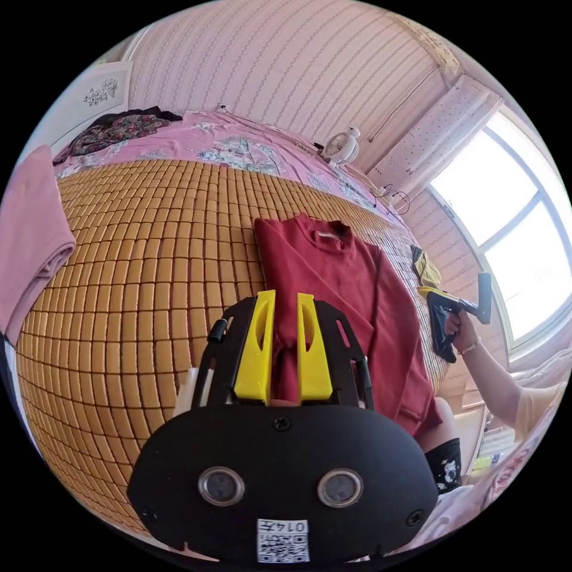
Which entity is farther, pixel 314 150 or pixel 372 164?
pixel 372 164

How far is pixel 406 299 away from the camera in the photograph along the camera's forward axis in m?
0.405

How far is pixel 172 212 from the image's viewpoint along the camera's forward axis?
25.0 centimetres

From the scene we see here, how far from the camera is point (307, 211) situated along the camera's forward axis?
45.0 centimetres

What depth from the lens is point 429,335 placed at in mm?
486

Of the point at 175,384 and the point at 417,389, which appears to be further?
the point at 417,389

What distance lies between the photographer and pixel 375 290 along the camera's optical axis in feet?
1.351

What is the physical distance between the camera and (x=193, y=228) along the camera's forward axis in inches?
10.13

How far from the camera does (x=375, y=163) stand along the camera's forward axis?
4.684 feet

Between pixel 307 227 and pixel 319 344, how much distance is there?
1.196ft

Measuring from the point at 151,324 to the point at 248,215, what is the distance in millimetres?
278

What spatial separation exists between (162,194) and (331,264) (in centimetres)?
40.6

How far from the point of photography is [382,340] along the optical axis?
323mm

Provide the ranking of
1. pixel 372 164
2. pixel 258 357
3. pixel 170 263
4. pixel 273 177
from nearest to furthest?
pixel 258 357 < pixel 170 263 < pixel 273 177 < pixel 372 164

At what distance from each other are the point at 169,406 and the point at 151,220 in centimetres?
29.2

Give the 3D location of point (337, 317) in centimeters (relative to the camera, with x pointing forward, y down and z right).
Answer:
(9.8, 1.6, 2.9)

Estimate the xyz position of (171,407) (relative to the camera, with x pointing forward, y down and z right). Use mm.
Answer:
(135, 132, -135)

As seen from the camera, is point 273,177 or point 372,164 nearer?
point 273,177

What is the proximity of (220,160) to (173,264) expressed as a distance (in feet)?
1.411

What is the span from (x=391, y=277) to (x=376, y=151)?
1.823 m

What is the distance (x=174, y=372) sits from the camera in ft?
0.516

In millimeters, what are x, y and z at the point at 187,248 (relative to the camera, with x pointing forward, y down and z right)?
(237, -68, -163)

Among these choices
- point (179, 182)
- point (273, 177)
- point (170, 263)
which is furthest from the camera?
point (273, 177)
